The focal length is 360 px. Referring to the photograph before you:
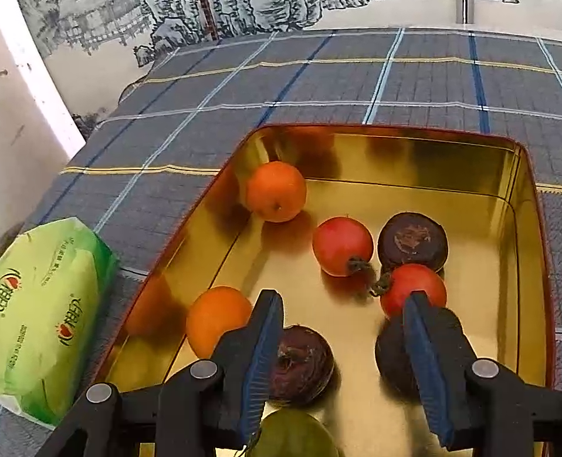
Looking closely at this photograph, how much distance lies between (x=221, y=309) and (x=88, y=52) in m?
0.820

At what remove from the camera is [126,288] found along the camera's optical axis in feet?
0.792

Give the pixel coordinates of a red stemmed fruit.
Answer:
(412, 288)

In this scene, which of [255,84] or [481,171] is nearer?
[481,171]

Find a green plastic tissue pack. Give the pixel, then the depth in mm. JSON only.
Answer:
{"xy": [39, 314], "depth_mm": 183}

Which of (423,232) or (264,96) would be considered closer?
(423,232)

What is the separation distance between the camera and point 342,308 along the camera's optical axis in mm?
190

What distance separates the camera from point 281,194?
219 mm

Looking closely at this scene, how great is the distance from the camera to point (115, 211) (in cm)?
30.8

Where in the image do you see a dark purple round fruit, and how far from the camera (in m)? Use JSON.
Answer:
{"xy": [306, 367], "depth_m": 0.148}

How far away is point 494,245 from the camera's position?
187 mm

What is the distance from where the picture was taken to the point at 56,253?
215 millimetres

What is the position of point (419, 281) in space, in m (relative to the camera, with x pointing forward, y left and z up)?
(0.154, -0.062, -0.024)

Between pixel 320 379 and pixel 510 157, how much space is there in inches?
6.31

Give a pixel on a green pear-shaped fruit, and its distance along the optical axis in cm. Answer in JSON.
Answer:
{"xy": [294, 455], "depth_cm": 11.7}

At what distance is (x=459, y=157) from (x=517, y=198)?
0.145ft

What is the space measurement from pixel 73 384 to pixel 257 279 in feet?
0.455

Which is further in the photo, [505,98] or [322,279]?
[505,98]

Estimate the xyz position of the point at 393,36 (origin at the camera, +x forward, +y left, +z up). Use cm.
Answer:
(43.9, -15.0, 27.0)

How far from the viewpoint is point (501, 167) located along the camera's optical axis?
0.609ft

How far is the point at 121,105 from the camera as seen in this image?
49.8 cm
